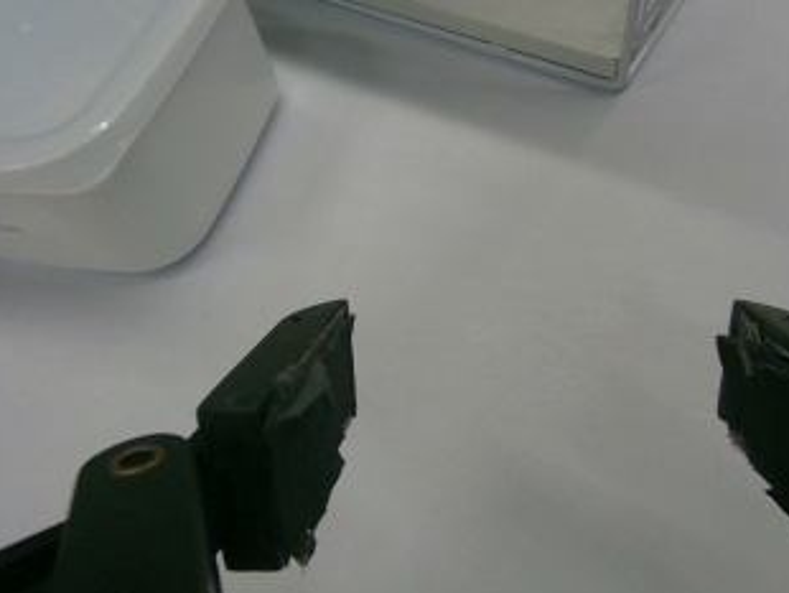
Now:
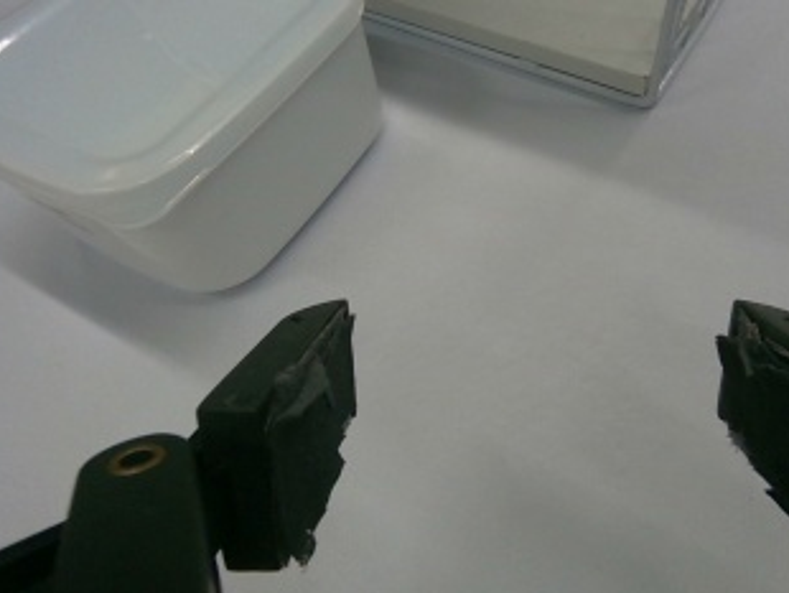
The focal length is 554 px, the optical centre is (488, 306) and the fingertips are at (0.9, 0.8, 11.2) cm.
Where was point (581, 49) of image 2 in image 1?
[549, 32]
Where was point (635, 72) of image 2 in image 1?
[604, 55]
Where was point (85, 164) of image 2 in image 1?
out of view
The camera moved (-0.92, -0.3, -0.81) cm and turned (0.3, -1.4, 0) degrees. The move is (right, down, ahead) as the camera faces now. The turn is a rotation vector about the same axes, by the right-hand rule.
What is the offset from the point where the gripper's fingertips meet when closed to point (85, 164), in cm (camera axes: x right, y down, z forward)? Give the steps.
In image 1: out of view, so can't triangulate
Estimated depth ≈ 15.2 cm
Right of the camera ≈ -11.2 cm
Down from the camera ≈ -4.0 cm
From the fingertips = (right, down, depth) - fingertips = (-11.2, -4.0, 15.2) - (0.9, 0.8, 11.2) = (-12.1, -4.8, 4.0) cm
If I closed now, would that point be between the fingertips? no
